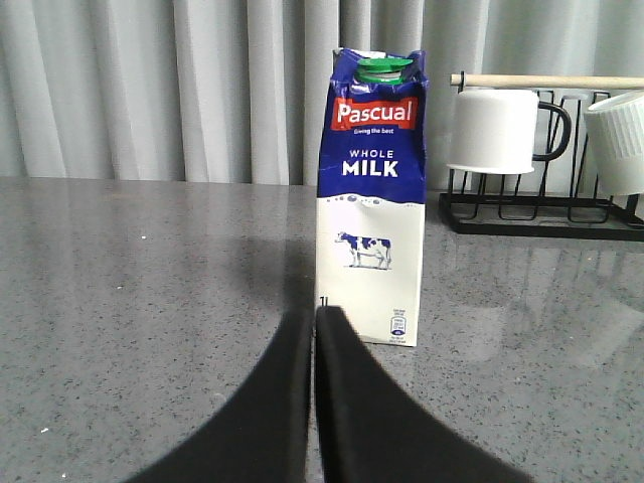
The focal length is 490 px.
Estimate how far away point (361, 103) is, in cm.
30.7
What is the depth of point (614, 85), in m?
0.585
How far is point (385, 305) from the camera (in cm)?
34.6
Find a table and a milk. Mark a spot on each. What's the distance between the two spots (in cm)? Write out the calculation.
Table: at (122, 303), depth ~ 40.8 cm
Milk: at (369, 196), depth ~ 32.8 cm
Gap in the image plane ~ 21.3 cm
Depth gap = 40.8 - 32.8 = 8.0 cm
Total distance = sqrt(gap in the image plane**2 + depth gap**2) = sqrt(21.3**2 + 8.0**2) = 22.8 cm
